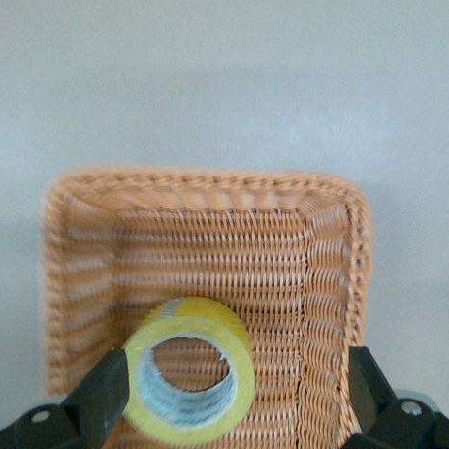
How far into the scene is the tape, counting from the camera, in cm? No need to be exact. Answer: approximately 31 cm
How far into the scene is the basket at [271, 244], counting from the camera, in cm? No need to be exact. Answer: approximately 34 cm
Shift needed to aim at the basket, excluding any forward motion, in cm? No need to be exact. Answer: 2 cm to the right and 2 cm up
